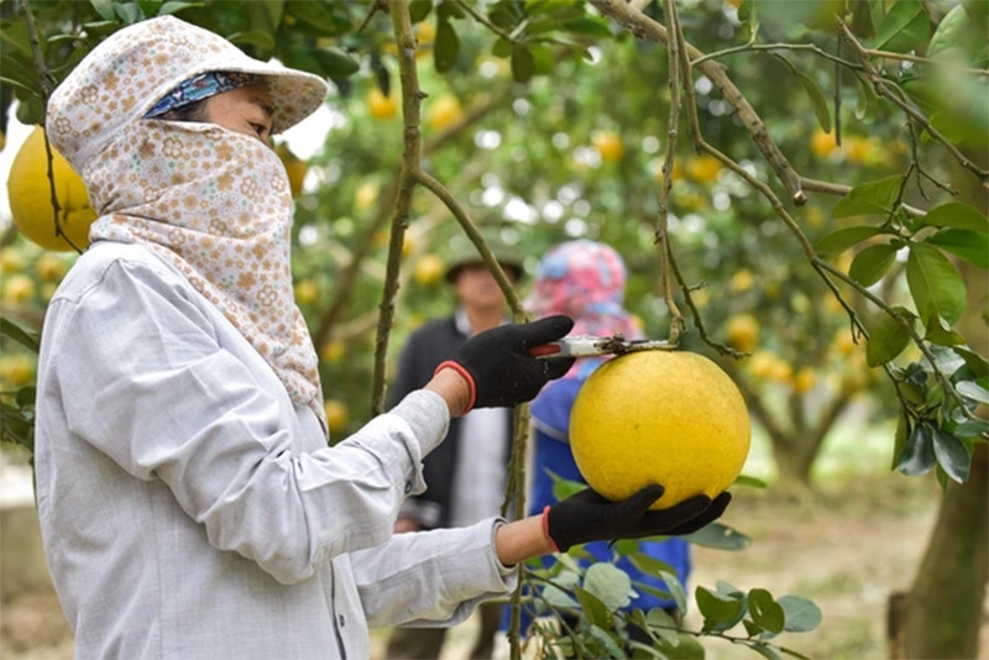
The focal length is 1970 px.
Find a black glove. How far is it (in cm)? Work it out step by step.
Location: (624, 517)
Opposite edges: (543, 524), (723, 509)
Size in pixels = sqrt((723 - 543)^2 + (524 - 509)^2) = 181 px
True size ≈ 17.6 cm
Distance = focal length * true size / size in pixels = 1970 * 17.6 / 181 = 191.6 cm
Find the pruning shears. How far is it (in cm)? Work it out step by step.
Location: (598, 346)
Opposite edges: (529, 349), (674, 344)
Size in pixels = sqrt((674 - 529)^2 + (349 - 344)^2) = 145 px
True size ≈ 14.4 cm
Distance = focal length * true size / size in pixels = 1970 * 14.4 / 145 = 195.6 cm
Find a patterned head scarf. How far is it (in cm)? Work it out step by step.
Location: (194, 181)
Opposite edges: (109, 40), (324, 425)
Size in pixels = sqrt((324 - 109)^2 + (425 - 40)^2) = 441 px
True size ≈ 42.4 cm
Distance = focal length * true size / size in pixels = 1970 * 42.4 / 441 = 189.4 cm
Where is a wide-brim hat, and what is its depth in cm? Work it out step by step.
Location: (152, 78)
Opposite edges: (48, 100), (318, 76)
Size in pixels = sqrt((318 - 48)^2 + (100 - 76)^2) = 271 px
True size ≈ 26.1 cm
Distance = focal length * true size / size in pixels = 1970 * 26.1 / 271 = 189.7 cm
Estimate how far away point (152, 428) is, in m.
1.743
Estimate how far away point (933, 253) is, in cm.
191.5
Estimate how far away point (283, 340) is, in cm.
193.4
